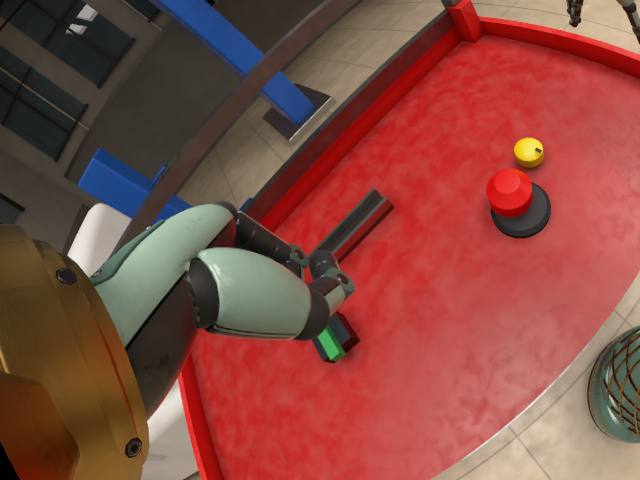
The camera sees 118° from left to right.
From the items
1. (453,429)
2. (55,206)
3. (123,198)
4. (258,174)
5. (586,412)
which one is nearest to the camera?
(453,429)

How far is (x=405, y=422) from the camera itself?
0.421 meters

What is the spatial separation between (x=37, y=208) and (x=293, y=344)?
408.4cm

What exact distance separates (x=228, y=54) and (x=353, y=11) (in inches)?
105.53

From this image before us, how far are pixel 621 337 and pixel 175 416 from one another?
5.366ft

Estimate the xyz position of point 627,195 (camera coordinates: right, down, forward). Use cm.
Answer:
(50.0, -7.2, 32.7)

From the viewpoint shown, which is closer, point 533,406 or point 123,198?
point 533,406

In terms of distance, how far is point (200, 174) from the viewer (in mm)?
3975

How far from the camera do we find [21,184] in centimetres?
266.6

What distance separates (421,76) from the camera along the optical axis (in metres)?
0.754

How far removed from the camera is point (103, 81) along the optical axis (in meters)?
2.915

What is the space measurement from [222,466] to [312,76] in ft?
11.715

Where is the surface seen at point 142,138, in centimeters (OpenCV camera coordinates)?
(-240.6, -137.6, 359.8)

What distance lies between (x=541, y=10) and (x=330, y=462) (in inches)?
119.05

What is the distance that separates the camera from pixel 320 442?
1.601 feet

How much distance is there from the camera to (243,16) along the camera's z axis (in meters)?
3.236

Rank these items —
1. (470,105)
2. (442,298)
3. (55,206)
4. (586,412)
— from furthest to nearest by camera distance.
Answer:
(55,206)
(586,412)
(470,105)
(442,298)

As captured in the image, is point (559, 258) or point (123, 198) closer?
point (559, 258)

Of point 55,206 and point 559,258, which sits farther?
point 55,206

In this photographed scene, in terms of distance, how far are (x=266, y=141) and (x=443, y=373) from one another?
9.970 feet

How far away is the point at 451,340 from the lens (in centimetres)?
44.2

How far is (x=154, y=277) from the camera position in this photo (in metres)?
0.062

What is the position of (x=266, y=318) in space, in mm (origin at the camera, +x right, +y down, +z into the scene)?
(-15, 21, 82)
